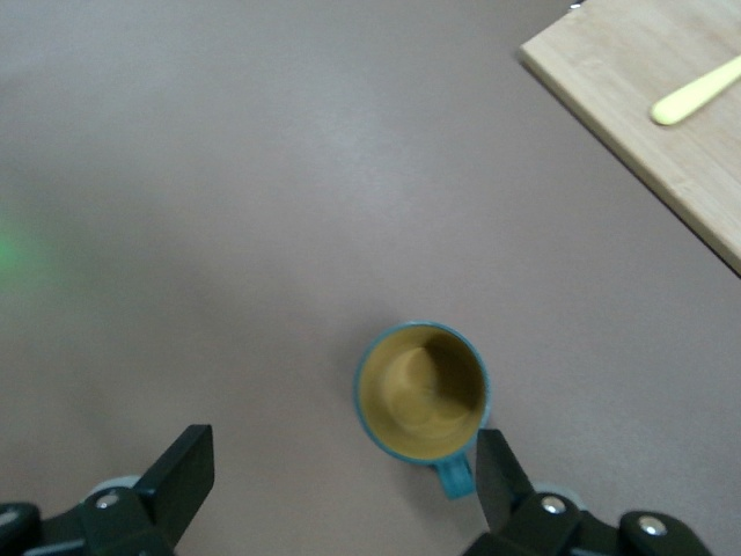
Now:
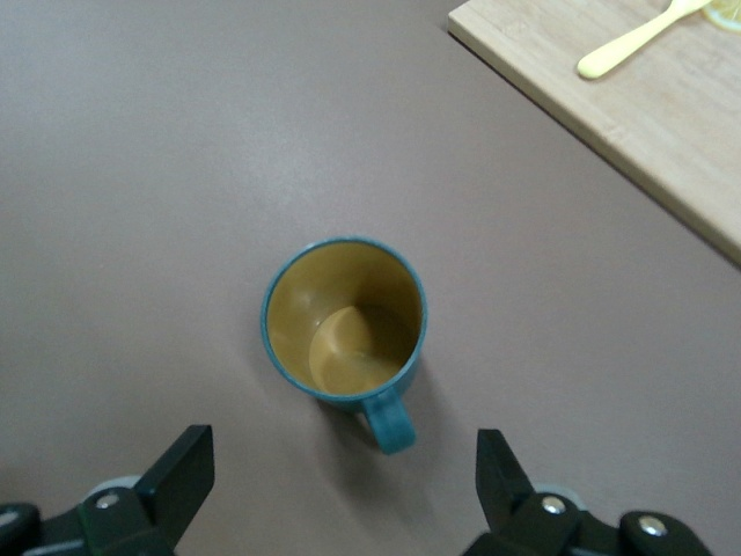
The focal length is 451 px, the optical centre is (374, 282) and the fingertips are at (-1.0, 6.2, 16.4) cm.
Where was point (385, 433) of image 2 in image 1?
[451, 489]
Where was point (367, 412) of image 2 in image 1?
[438, 472]
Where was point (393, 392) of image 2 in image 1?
[459, 457]
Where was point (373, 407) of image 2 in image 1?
[444, 469]
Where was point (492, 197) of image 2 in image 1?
[555, 244]
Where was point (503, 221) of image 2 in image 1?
[563, 269]
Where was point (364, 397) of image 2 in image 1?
[436, 463]
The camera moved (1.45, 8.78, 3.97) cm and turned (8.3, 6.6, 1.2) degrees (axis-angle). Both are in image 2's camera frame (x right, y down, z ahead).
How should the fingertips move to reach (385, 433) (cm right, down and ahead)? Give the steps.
Same point in image 1: (451, 489)
Lens distortion: small
Without the rotation = (451, 489) rotated by (-8.3, -6.6, -1.2) degrees = (408, 569)
Shift in y = 569 − 433 = 136 px
Pixels from centre = 569 − 282 = 287 px
Depth = (focal length × move down − pixels from centre × move ahead) ÷ shift = (451 × 8.78 − 287 × 3.97) ÷ 136 = (3959.78 − 1139.39) ÷ 136 = 2820.39 ÷ 136 = 20.7 cm
Right of the camera = (x − centre x) × depth ÷ focal length = (385 − 374) × 20.7 ÷ 451 = 0.5 cm
Down from the camera = (y − centre y) × depth ÷ focal length = (433 − 282) × 20.7 ÷ 451 = 6.9 cm
From the fingertips = (right, down, depth) − fingertips = (0.5, 6.9, 20.7) − (-1.0, 6.2, 16.4) = (1.5, 0.7, 4.3) cm
Between the fingers? no
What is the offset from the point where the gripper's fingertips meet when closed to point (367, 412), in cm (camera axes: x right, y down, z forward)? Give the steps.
Same point in image 1: (438, 472)
Lens distortion: small
Without the rotation = (438, 472) rotated by (-8.3, -6.6, -1.2) degrees = (393, 551)
Shift in y = 551 − 412 = 139 px
Pixels from centre = 551 − 282 = 269 px
Depth = (focal length × move down − pixels from centre × move ahead) ÷ shift = (451 × 8.78 − 269 × 3.97) ÷ 139 = (3959.78 − 1067.93) ÷ 139 = 2891.85 ÷ 139 = 20.8 cm
Right of the camera = (x − centre x) × depth ÷ focal length = (367 − 374) × 20.8 ÷ 451 = -0.3 cm
Down from the camera = (y − centre y) × depth ÷ focal length = (412 − 282) × 20.8 ÷ 451 = 6.0 cm
From the fingertips = (right, down, depth) − fingertips = (-0.3, 6.0, 20.8) − (-1.0, 6.2, 16.4) = (0.7, -0.2, 4.4) cm
Between the fingers? no
